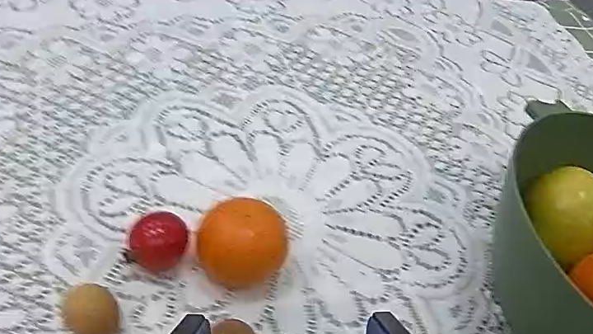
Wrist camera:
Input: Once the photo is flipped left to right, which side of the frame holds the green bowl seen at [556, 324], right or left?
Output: left
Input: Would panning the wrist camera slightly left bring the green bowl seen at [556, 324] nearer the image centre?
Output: no
